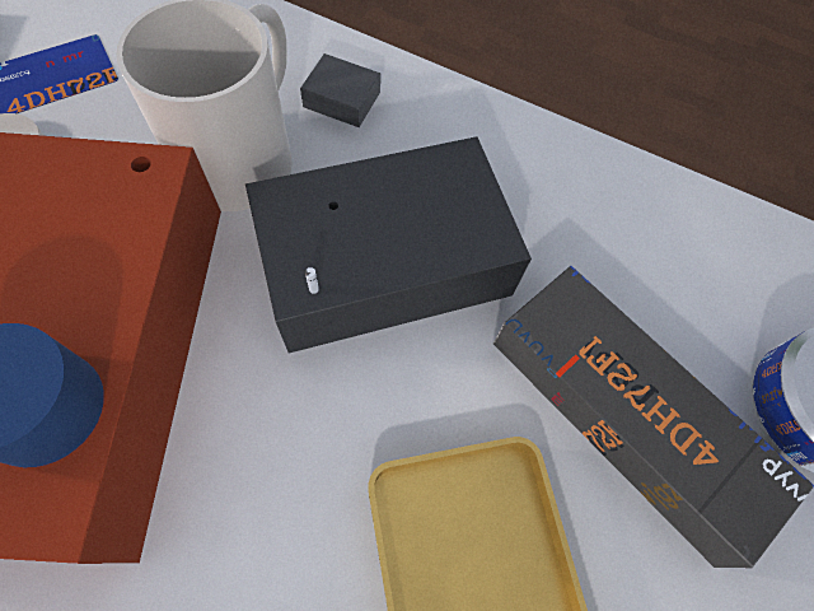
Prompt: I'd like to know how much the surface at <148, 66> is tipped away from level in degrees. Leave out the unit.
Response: 90

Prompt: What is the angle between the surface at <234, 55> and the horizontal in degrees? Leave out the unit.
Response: 90

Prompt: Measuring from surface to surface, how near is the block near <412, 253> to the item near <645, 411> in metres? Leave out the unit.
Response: 0.015

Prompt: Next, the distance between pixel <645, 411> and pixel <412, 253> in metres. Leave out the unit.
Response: 0.151

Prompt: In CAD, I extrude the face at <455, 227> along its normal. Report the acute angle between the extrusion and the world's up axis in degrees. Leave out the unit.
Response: 0

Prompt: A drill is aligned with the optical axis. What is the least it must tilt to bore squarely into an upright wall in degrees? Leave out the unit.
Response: 65

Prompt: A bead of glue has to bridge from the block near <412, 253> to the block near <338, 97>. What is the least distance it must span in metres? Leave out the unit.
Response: 0.067

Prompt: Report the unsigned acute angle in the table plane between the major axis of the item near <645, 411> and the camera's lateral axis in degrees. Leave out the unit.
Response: 48

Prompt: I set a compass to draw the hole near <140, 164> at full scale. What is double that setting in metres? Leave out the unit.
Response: 0.011

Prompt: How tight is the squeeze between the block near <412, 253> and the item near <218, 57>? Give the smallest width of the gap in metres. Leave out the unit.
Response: 0.018

